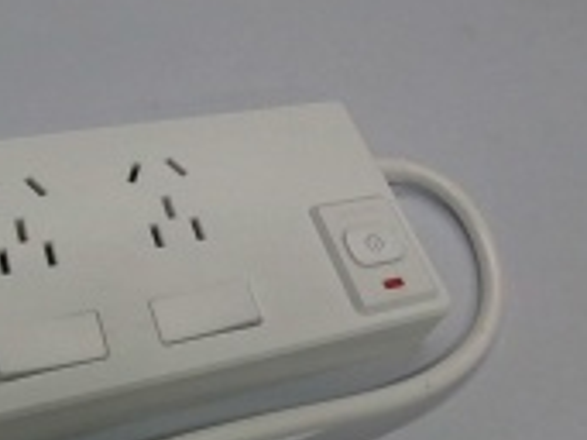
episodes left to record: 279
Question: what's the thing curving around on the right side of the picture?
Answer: a white cable

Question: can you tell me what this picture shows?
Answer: a white power strip with sockets, a power button and a small red indicator, lying on a plain greyish surface with its cord looping around the right end.

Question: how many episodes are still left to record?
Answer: there are 279 episodes left to record.

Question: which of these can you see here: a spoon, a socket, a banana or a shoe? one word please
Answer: socket

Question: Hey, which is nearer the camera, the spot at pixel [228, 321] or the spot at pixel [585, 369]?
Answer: spot at pixel [228, 321]

